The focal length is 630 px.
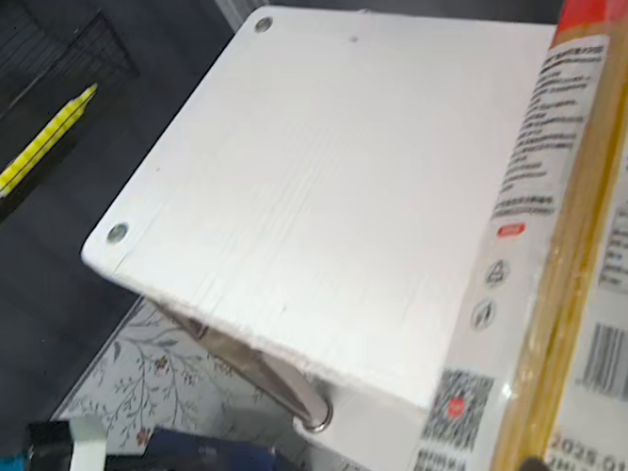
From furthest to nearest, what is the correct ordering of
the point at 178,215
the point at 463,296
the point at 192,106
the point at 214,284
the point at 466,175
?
the point at 192,106 → the point at 178,215 → the point at 214,284 → the point at 466,175 → the point at 463,296

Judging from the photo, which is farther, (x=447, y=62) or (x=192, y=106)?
(x=192, y=106)

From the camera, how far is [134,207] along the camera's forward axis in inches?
14.92

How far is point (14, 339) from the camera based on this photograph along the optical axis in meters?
0.798

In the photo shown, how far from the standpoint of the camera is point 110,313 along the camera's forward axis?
88.2cm

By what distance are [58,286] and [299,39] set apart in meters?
0.540

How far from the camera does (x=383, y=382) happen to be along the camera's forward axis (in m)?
0.261

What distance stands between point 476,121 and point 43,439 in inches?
12.66

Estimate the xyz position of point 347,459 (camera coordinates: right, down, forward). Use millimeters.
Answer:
(31, 168, 557)

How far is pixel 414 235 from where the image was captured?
0.289 metres

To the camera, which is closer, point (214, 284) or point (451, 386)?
point (451, 386)

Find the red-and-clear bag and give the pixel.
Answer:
(602, 217)

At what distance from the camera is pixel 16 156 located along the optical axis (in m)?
0.583

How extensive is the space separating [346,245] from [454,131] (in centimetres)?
7.6

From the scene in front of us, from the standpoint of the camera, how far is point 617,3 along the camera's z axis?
0.852 ft

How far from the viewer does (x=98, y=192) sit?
2.679 feet

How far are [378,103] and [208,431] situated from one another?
0.463 metres

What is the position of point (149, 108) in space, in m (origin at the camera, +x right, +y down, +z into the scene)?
(-0.213, -0.160, 0.832)
